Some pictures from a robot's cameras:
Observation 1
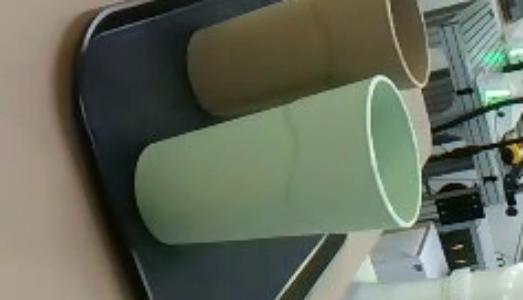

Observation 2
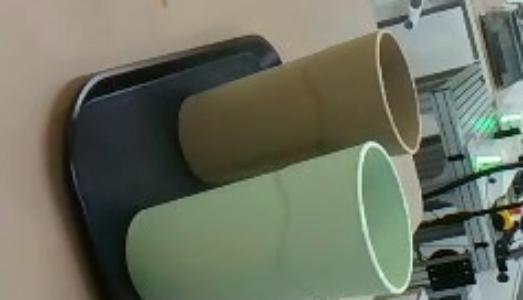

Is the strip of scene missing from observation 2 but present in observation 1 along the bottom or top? bottom
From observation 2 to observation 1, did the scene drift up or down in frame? up
